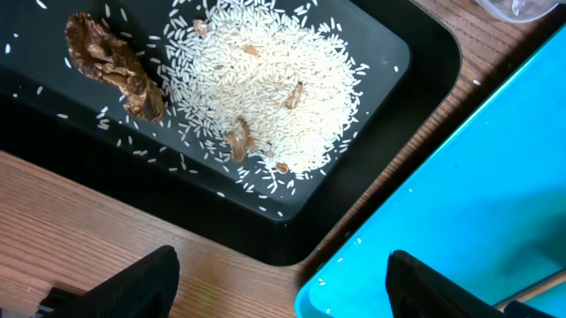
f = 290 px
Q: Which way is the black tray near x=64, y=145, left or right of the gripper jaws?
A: left
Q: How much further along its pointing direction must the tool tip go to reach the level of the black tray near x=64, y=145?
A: roughly 4.1 inches
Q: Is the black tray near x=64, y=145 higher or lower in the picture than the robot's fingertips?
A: higher
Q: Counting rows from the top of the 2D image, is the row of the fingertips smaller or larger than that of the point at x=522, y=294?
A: smaller
